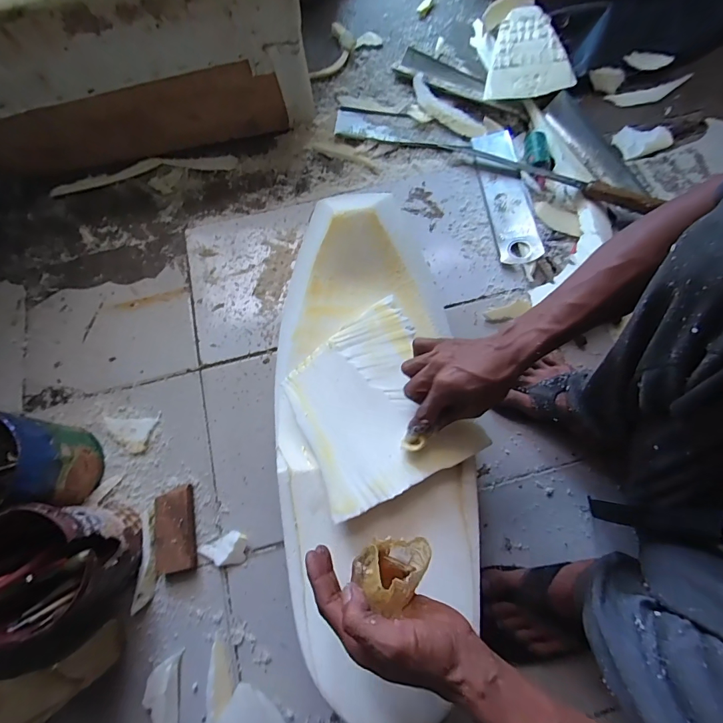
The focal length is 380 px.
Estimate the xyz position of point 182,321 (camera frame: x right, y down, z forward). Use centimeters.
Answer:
(-31.6, -7.1, 67.7)

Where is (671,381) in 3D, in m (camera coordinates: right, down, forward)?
(0.246, 0.016, 0.305)

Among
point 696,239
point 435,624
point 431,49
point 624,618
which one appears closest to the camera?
point 696,239

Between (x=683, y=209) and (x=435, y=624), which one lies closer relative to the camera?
(x=435, y=624)

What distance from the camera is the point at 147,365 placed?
2.152ft

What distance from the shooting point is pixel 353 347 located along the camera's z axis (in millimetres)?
515

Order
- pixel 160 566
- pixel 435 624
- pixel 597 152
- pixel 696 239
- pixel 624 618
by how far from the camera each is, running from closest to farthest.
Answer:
1. pixel 696 239
2. pixel 435 624
3. pixel 624 618
4. pixel 160 566
5. pixel 597 152

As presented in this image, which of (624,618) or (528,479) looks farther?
(528,479)

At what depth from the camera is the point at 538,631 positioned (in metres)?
0.491

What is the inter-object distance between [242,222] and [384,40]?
0.569 m

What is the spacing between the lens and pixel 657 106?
2.699ft

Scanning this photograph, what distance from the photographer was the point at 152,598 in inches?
21.42

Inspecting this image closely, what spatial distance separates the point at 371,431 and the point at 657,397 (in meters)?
0.285

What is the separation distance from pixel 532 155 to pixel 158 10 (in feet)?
2.203

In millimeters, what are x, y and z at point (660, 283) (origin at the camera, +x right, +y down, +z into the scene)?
(219, -57, 282)

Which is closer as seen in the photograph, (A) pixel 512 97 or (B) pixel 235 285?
(B) pixel 235 285

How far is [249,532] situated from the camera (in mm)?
570

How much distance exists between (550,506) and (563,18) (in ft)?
3.301

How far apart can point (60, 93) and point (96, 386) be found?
1.671 feet

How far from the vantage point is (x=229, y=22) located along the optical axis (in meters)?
0.616

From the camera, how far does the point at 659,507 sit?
1.344 ft

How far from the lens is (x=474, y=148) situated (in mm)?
785

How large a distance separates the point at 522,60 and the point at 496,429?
0.763 meters
